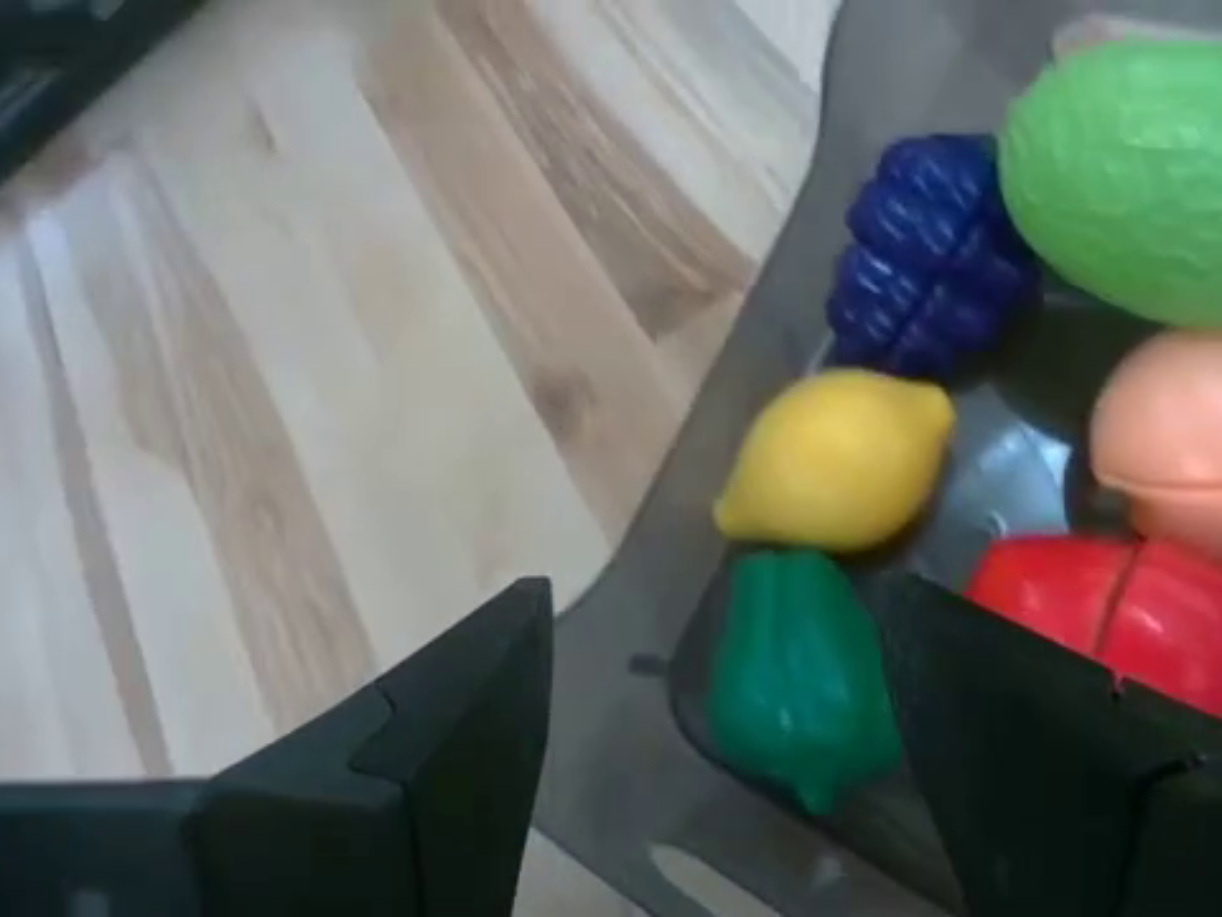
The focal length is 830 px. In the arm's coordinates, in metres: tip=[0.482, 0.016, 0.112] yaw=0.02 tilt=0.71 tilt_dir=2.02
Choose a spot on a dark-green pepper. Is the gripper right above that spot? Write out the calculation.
Dark-green pepper: at (790, 676)
Going straight down, the gripper lands at: (811, 638)
Gap right in the picture ≈ -0.004 m
Gap up in the picture ≈ -0.008 m
Picture right, in the arm's axes = (cos(yaw), sin(yaw)) = (cos(0.02), sin(0.02)) = (1.000, 0.020)
Picture up, in the arm's axes = (-sin(yaw), cos(yaw)) = (-0.020, 1.000)
Move = gap right · picture right + gap up · picture up = -0.004 · (1.000, 0.020) + (-0.008) · (-0.020, 1.000) = (-0.004, -0.008) m
Target = tip + move = (0.482, 0.016) + (-0.004, -0.008) = (0.478, 0.008) m
Distance to move = √((-0.004)² + (-0.008)²) = 0.009 m
Lined up (within 0.02 m)? 0.009 < 0.02, so yes
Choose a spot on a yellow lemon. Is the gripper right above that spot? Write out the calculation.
Yellow lemon: at (836, 459)
Going straight down, the gripper lands at: (811, 638)
Gap right in the picture ≈ 0.008 m
Gap up in the picture ≈ 0.040 m
Picture right, in the arm's axes = (cos(yaw), sin(yaw)) = (cos(0.02), sin(0.02)) = (1.000, 0.020)
Picture up, in the arm's axes = (-sin(yaw), cos(yaw)) = (-0.020, 1.000)
Move = gap right · picture right + gap up · picture up = 0.008 · (1.000, 0.020) + 0.040 · (-0.020, 1.000) = (0.007, 0.040) m
Target = tip + move = (0.482, 0.016) + (0.007, 0.040) = (0.489, 0.056) m
Distance to move = √(0.007² + 0.040²) = 0.041 m
Lined up (within 0.02 m)? 0.041 ≥ 0.02, so no
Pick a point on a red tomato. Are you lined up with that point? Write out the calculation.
Red tomato: at (1134, 625)
Going straight down, the gripper lands at: (811, 638)
Gap right in the picture ≈ 0.061 m
Gap up in the picture ≈ 0.001 m
Picture right, in the arm's axes = (cos(yaw), sin(yaw)) = (cos(0.02), sin(0.02)) = (1.000, 0.020)
Picture up, in the arm's axes = (-sin(yaw), cos(yaw)) = (-0.020, 1.000)
Move = gap right · picture right + gap up · picture up = 0.061 · (1.000, 0.020) + 0.001 · (-0.020, 1.000) = (0.061, 0.002) m
Target = tip + move = (0.482, 0.016) + (0.061, 0.002) = (0.543, 0.018) m
Distance to move = √(0.061² + 0.002²) = 0.061 m
Lined up (within 0.02 m)? 0.061 ≥ 0.02, so no
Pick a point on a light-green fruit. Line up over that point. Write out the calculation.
Light-green fruit: at (1200, 174)
Going straight down, the gripper lands at: (811, 638)
Gap right in the picture ≈ 0.079 m
Gap up in the picture ≈ 0.077 m
Picture right, in the arm's axes = (cos(yaw), sin(yaw)) = (cos(0.02), sin(0.02)) = (1.000, 0.020)
Picture up, in the arm's axes = (-sin(yaw), cos(yaw)) = (-0.020, 1.000)
Move = gap right · picture right + gap up · picture up = 0.079 · (1.000, 0.020) + 0.077 · (-0.020, 1.000) = (0.077, 0.079) m
Target = tip + move = (0.482, 0.016) + (0.077, 0.079) = (0.559, 0.095) m
Distance to move = √(0.077² + 0.079²) = 0.110 m
Lined up before moving (within 0.02 m)? 0.110 ≥ 0.02, so no
